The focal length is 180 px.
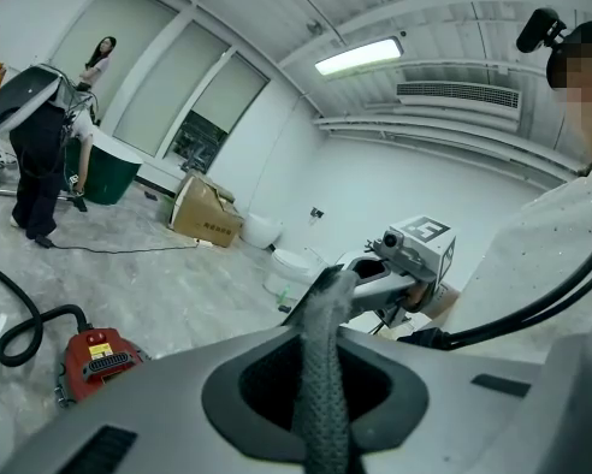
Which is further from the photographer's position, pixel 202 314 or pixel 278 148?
pixel 278 148

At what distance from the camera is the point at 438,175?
1.722 meters

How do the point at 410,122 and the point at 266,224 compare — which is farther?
the point at 266,224

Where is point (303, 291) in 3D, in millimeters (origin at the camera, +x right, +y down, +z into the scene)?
(91, 670, 2158)

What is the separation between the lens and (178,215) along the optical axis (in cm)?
183.0

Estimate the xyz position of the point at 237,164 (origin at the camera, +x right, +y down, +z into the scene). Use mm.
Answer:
(-1021, -1264, 2978)

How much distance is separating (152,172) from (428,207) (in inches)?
152.61

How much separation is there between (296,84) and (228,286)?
10.659ft

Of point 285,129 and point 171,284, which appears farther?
point 285,129

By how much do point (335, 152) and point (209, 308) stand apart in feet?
10.272

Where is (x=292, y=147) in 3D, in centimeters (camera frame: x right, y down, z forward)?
(-7.0, -171.9, 327.5)

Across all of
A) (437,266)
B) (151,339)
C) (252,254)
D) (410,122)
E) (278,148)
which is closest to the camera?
(437,266)

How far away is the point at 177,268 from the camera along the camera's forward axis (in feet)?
4.638

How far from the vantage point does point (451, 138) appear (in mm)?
1399

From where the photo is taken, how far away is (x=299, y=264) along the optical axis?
199.5 centimetres

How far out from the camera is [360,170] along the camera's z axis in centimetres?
258.8

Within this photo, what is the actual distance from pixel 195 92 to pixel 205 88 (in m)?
0.165

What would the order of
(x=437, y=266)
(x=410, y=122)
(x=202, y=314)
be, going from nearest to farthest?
(x=437, y=266), (x=202, y=314), (x=410, y=122)

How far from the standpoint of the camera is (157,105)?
6.606 feet

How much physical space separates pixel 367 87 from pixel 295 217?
92.25 inches

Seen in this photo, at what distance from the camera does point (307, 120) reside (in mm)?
3160

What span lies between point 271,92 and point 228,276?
3048mm

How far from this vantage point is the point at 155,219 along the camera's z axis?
1.829 metres
